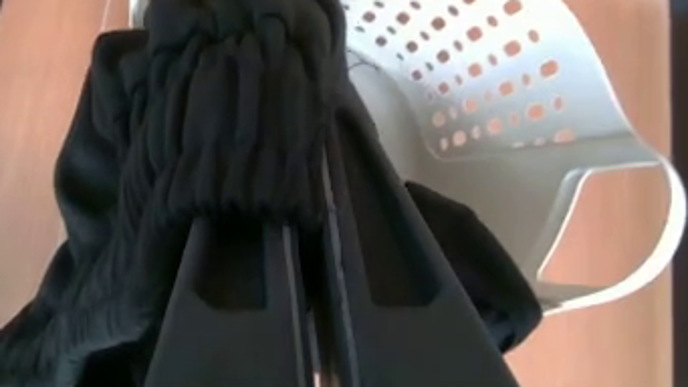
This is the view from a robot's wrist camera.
**Question:** Give me the range from the camera to the spot at pixel column 414, row 89. In millimetres, please. Roughly is fine.
**Answer:** Somewhere near 853 mm.

**Question:** The spot at pixel column 646, row 97 from the spot at pixel column 521, row 130, distance in millimetres? Roughly is fine.
**Answer:** Just about 401 mm.

**Question:** Need depth of the spot at pixel column 515, row 172 from the camera. In millimetres, please. Roughly is fine.
**Answer:** 713 mm from the camera.

**Question:** Find the depth of the spot at pixel column 471, row 55. In millimetres, please. Roughly is fine.
**Answer:** Looks like 746 mm.

**Question:** Going by depth from the camera, is the spot at pixel column 636, row 53 the nearer one relative to the spot at pixel column 521, row 130? (yes/no)
**Answer:** No

**Question:** Estimate depth: the spot at pixel column 535, row 367. In millimetres, please. Roughly is fine.
**Answer:** Depth: 924 mm.

